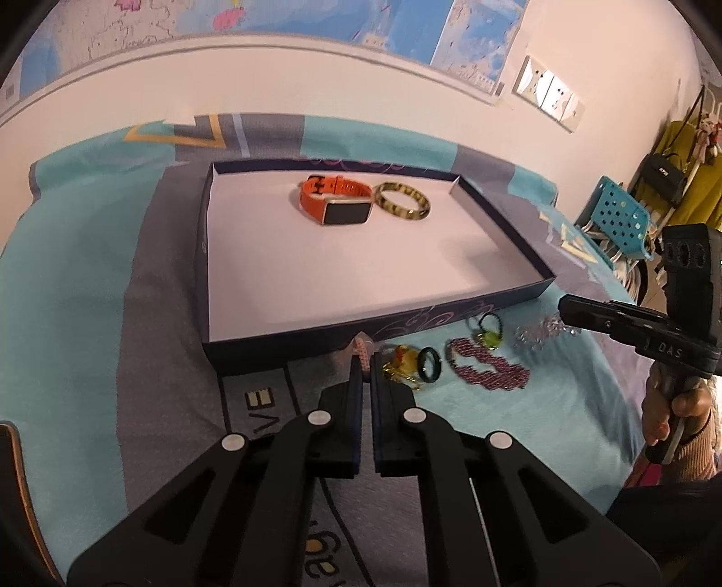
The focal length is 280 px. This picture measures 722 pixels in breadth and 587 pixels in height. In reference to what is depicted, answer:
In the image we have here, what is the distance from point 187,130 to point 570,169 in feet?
2.73

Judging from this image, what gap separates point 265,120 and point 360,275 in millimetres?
245

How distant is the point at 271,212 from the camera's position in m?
0.22

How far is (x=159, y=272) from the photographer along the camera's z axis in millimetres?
153

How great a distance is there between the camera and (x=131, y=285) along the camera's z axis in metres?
0.14

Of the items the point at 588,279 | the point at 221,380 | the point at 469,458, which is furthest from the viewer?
the point at 588,279

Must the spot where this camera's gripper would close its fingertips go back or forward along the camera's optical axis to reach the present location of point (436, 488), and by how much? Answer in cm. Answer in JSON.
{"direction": "back", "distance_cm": 7.9}

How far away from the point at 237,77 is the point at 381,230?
26.4 cm

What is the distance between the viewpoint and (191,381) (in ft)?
0.39

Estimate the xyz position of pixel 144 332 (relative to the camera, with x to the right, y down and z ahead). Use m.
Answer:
(-0.130, 0.024, 0.125)

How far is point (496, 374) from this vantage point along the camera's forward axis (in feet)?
0.58

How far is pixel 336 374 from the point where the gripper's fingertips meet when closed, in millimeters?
26

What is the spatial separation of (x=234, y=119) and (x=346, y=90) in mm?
149

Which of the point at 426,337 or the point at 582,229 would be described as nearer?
the point at 426,337

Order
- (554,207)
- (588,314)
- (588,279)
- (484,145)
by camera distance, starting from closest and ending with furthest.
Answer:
(588,314) < (588,279) < (484,145) < (554,207)

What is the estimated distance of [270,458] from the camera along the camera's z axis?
0.199 ft

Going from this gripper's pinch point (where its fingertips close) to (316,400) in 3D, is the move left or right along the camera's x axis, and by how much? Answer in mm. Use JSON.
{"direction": "left", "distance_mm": 25}

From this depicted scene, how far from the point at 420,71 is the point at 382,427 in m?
0.42

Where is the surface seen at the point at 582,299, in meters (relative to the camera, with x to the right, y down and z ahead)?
(0.166, 0.006, 0.162)

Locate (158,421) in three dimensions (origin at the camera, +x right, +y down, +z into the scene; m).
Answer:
(-0.103, 0.065, 0.099)

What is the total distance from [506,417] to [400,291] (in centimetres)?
11.9

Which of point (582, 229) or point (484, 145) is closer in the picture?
point (484, 145)

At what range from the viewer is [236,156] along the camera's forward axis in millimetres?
298

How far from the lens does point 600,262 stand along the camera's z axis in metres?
0.40

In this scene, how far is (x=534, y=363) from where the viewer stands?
19.2 centimetres

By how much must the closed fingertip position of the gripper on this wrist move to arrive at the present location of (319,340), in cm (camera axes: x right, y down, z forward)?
(-2.2, -1.1, 0.6)

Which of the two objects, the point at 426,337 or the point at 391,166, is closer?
the point at 426,337
